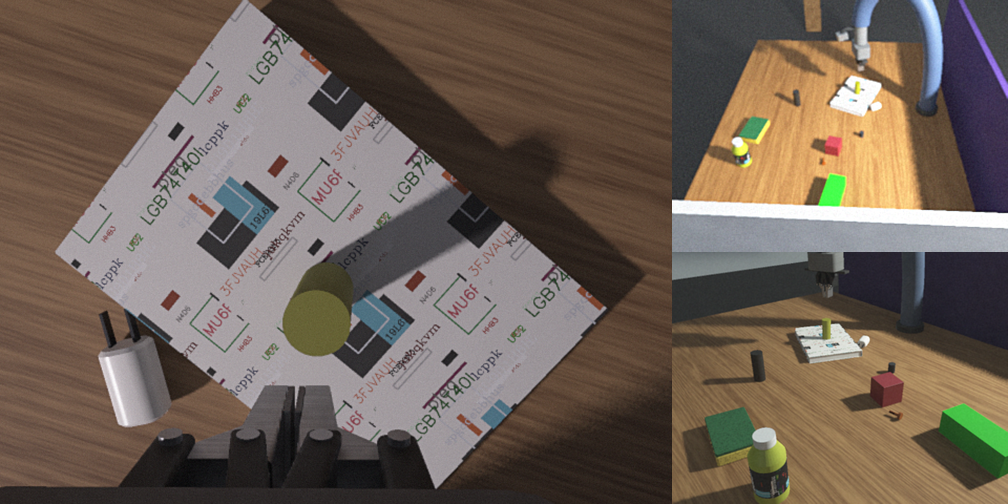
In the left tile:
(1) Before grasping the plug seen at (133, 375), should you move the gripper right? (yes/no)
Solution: no
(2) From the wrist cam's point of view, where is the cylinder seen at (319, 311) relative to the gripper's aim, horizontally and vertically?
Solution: 4 mm to the right, 15 mm up
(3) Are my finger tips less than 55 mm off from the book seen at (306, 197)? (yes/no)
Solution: no
